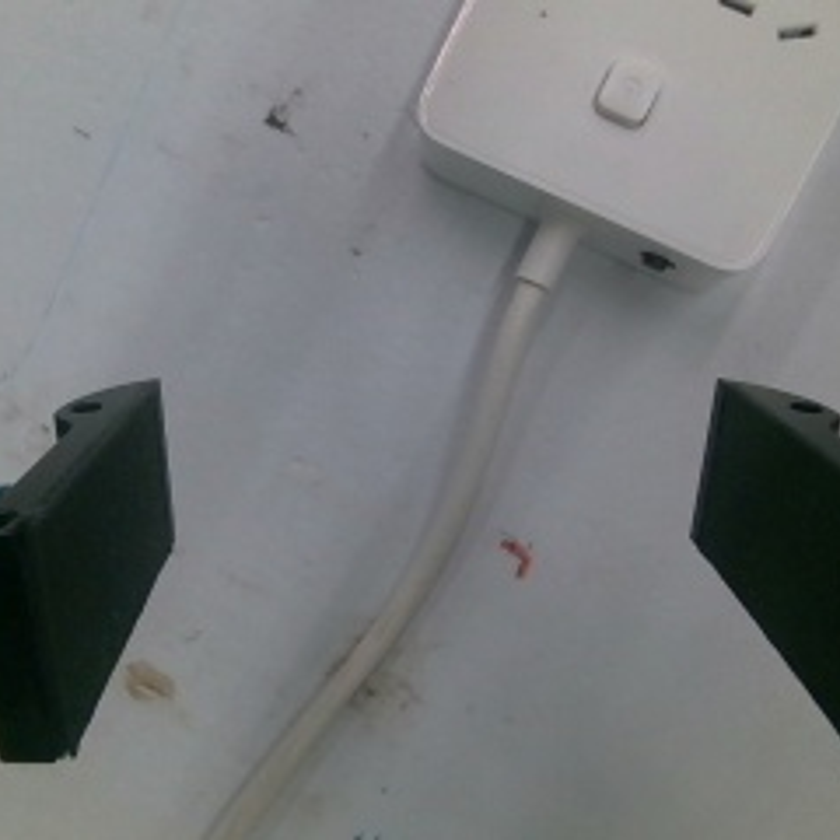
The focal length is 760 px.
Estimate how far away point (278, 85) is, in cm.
20.9
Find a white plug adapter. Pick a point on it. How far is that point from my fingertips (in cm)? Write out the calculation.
Where the fingertips would meet: at (432, 470), depth: about 11.4 cm
White plug adapter: at (628, 113), depth: about 16.7 cm
Forward = object depth - fingertip depth = 16.7 - 11.4 = 5.3 cm
Right of the fingertips: about 4.8 cm
Down from the fingertips: about -7.5 cm
Total distance = sqrt(forward^2 + right^2 + down^2) = sqrt(5.3^2 + 4.8^2 + (-7.5)^2) = 10.4 cm
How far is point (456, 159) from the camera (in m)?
0.180
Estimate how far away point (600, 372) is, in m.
0.200
